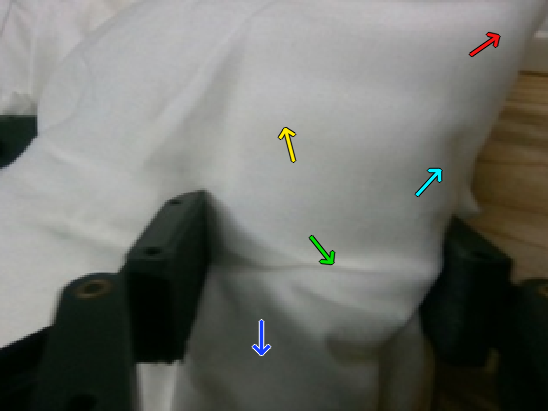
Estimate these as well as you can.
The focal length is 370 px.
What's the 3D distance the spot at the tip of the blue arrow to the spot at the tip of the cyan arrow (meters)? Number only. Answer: 0.055
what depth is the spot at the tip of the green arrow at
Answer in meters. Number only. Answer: 0.082
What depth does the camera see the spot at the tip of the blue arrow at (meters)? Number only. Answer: 0.082
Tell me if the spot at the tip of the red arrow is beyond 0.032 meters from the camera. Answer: yes
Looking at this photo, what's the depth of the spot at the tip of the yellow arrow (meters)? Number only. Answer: 0.091
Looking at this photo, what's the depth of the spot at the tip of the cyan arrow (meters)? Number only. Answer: 0.078
